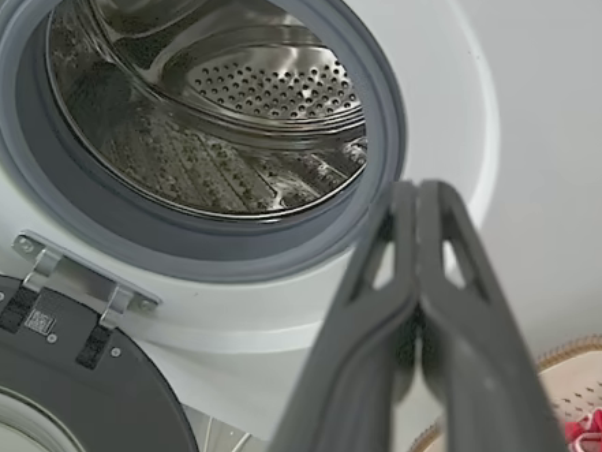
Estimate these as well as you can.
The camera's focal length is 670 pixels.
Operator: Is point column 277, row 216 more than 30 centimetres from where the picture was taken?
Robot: yes
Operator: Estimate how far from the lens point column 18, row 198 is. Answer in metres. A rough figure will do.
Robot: Roughly 0.64 metres from the viewpoint.
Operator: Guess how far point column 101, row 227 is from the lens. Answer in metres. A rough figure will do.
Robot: Roughly 0.66 metres from the viewpoint.
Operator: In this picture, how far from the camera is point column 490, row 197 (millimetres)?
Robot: It's 542 millimetres away.
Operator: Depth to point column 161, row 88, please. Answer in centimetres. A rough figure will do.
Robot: Its depth is about 100 centimetres.
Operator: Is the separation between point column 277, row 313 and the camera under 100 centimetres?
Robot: yes
